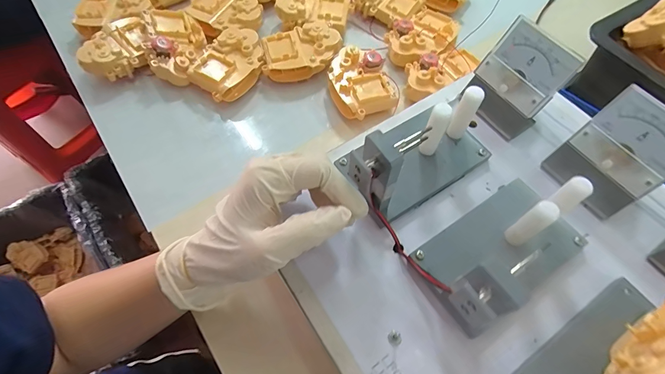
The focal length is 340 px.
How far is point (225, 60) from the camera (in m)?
0.411
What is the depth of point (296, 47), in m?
0.424
